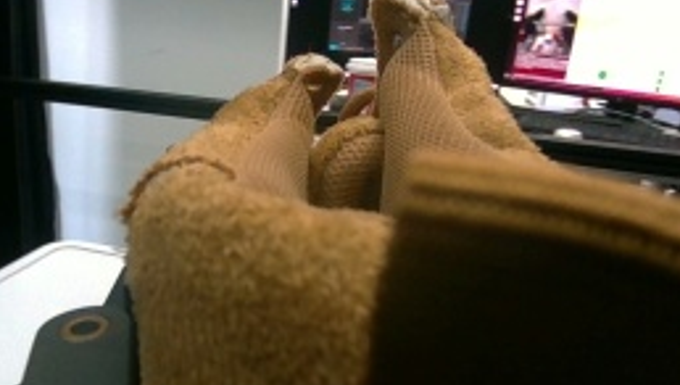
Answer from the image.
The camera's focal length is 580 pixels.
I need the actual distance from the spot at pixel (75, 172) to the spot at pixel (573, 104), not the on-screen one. approximately 1.50 m
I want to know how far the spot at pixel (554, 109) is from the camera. approximately 1.60 m
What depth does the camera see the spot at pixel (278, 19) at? approximately 1.57 m
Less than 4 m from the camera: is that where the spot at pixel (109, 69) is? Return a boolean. true
